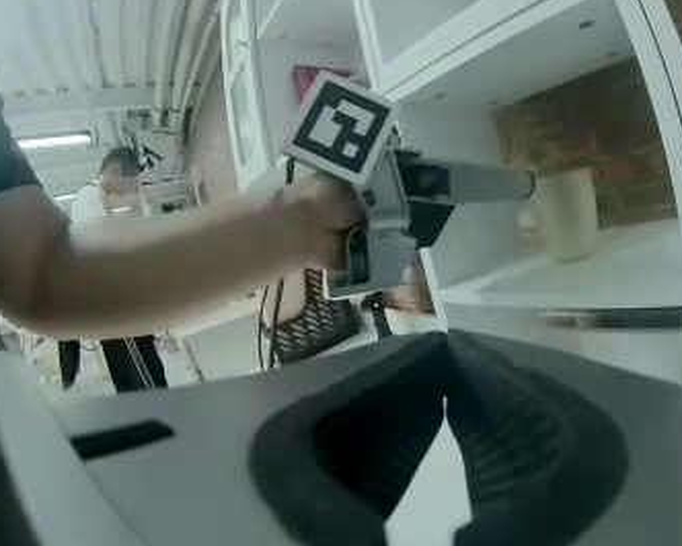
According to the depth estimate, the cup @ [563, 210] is 254 mm from the camera.
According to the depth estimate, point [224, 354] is 1840 mm from the camera.
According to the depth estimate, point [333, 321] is 988 mm from the camera.
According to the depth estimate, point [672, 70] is 90 mm from the camera.
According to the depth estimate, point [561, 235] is 267 mm from the camera.
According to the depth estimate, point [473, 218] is 386 mm from the camera.
